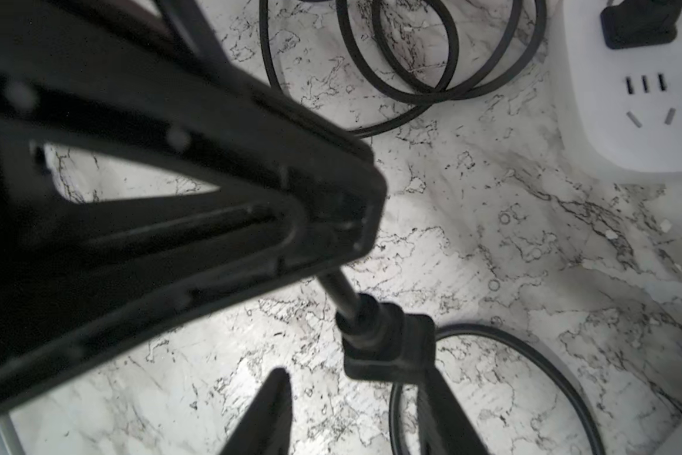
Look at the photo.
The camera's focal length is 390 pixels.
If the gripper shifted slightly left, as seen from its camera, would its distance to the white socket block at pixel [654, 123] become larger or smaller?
larger
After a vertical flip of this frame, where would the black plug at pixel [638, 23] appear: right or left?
right
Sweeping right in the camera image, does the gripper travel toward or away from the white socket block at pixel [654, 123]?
toward
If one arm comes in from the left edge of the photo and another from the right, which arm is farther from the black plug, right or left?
left
